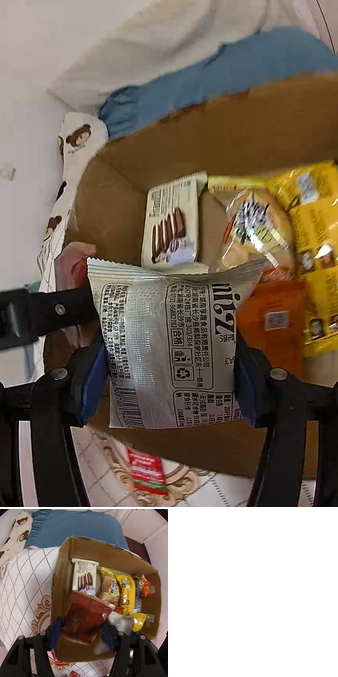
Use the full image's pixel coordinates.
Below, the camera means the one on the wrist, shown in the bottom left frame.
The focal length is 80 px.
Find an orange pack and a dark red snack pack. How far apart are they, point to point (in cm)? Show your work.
Orange pack: pixel (145, 586), depth ~ 23.0 cm
Dark red snack pack: pixel (85, 618), depth ~ 10.7 cm
Gap across the image ~ 24.2 cm
Depth gap = 23.0 - 10.7 = 12.3 cm
Straight-line distance = sqrt(gap across the image**2 + depth gap**2) = sqrt(24.2**2 + 12.3**2) = 27.1 cm
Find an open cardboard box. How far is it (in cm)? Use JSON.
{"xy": [62, 563], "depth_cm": 16.4}
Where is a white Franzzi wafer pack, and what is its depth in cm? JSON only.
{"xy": [84, 577], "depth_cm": 21.6}
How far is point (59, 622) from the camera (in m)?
0.103
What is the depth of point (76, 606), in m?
0.109
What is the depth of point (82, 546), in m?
0.168
